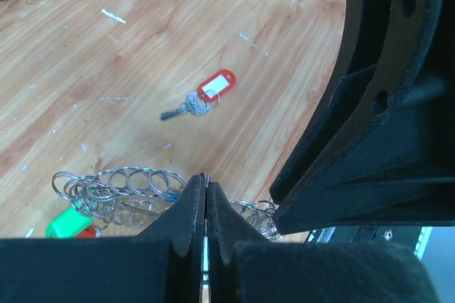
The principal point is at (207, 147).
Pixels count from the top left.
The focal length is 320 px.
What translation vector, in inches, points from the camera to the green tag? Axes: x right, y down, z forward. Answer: (-4.4, 2.4, 10.1)
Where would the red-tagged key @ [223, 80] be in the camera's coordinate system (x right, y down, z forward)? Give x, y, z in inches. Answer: (0.7, -2.8, 13.3)
